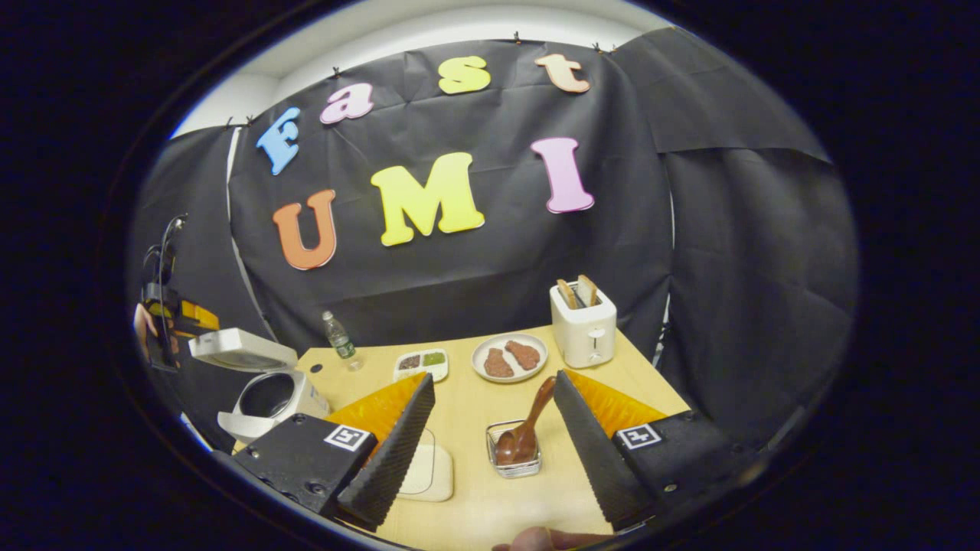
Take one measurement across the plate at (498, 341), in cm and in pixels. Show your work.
Physical size ≈ 19.7 cm
Edges: (472, 361), (546, 354)
Size in the image = √((546 - 472)² + (361 - 354)²) = 74 px
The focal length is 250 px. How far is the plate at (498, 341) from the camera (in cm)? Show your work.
Distance from the camera = focal length · physical size / size in the image = 250 · 19.7 / 74 = 66.6 cm
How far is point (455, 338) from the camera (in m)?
0.877
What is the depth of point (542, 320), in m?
0.885
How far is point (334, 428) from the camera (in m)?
0.061
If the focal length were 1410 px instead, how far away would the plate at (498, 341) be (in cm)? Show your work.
Distance from the camera = focal length · physical size / size in the image = 1410 · 19.7 / 74 = 375.4 cm
